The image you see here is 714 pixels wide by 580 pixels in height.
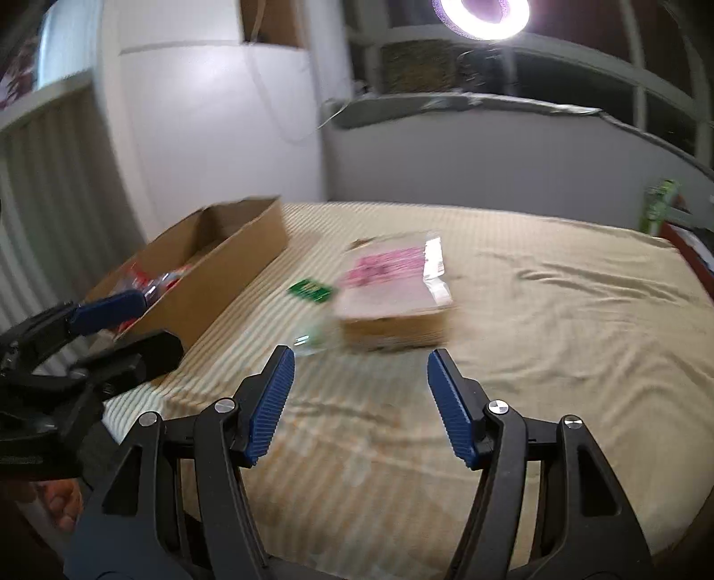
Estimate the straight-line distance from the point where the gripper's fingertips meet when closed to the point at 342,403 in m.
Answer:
0.05

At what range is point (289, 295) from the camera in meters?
0.26

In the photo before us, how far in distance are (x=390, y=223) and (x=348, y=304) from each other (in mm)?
203

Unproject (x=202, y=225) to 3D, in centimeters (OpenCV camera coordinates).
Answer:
(-24.4, -9.0, 37.9)

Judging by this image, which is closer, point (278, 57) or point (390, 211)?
point (390, 211)

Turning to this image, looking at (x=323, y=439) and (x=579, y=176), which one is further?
(x=579, y=176)

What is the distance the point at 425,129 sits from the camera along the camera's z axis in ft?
2.22

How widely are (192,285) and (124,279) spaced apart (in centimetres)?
16.6

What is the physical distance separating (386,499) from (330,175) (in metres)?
0.90

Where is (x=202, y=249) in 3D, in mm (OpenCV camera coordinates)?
(-243, -53, 382)

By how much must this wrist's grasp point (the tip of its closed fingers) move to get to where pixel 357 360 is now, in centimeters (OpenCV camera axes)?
(-0.1, 1.8, 5.8)

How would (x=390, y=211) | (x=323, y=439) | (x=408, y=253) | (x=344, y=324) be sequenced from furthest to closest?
(x=390, y=211) > (x=408, y=253) > (x=344, y=324) > (x=323, y=439)

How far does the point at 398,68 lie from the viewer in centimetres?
108.6

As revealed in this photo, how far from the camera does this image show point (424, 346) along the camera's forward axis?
188 millimetres

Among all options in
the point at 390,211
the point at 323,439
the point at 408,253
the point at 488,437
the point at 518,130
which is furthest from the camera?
the point at 518,130

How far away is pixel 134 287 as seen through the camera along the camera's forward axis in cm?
26.2

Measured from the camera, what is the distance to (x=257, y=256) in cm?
29.5

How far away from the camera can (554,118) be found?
1.655ft

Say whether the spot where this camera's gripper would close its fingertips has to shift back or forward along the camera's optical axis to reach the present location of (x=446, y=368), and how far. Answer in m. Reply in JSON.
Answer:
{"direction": "back", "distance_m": 0.036}

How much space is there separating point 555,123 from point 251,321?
83.8 cm

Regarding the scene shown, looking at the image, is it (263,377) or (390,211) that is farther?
(390,211)

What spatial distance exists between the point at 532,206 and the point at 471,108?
33.7cm

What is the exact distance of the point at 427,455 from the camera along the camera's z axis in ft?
0.41

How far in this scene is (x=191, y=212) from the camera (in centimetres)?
41.8

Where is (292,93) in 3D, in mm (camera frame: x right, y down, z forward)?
(-179, -519, 611)

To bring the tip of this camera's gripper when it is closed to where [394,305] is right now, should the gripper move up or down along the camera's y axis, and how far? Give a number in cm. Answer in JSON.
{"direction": "up", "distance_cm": 2.2}

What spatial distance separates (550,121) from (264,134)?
2.461ft
